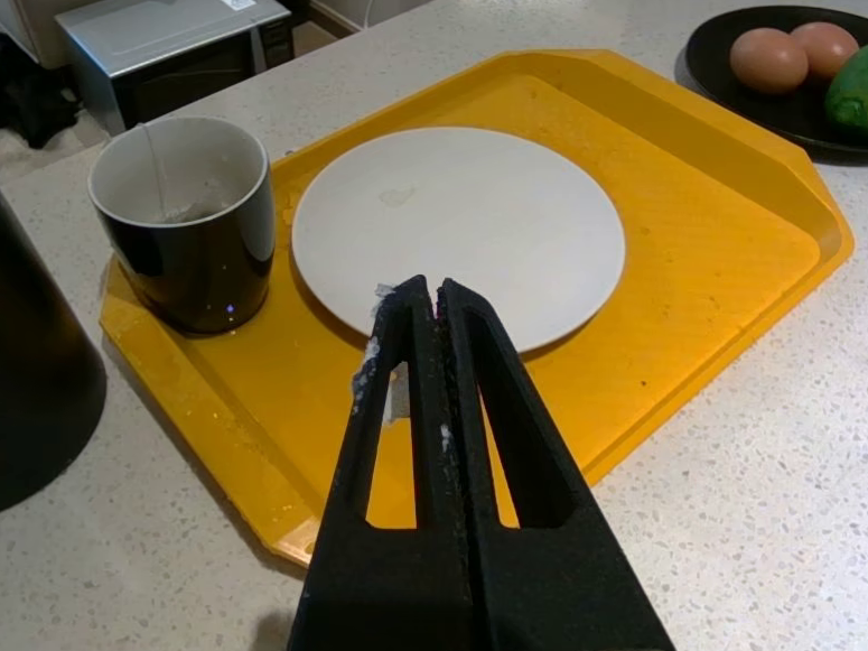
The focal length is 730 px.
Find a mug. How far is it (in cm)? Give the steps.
Pixel: (178, 185)
Edges: (171, 117), (198, 333)
Size in the image = √((198 − 171)² + (333 − 117)²) = 218 px
Real size ≈ 12.0 cm
Distance from the camera = focal length × real size / size in the image = 730 × 12.0 / 218 = 40.2 cm
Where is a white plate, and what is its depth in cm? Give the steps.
Pixel: (441, 202)
Edges: (295, 216), (624, 254)
Size in the image = √((624 − 295)² + (254 − 216)²) = 331 px
Real size ≈ 20.7 cm
Distance from the camera = focal length × real size / size in the image = 730 × 20.7 / 331 = 45.7 cm
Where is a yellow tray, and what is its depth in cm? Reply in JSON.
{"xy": [736, 230], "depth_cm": 48.2}
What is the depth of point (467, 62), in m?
0.61
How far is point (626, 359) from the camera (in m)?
0.41
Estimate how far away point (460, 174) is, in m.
0.50
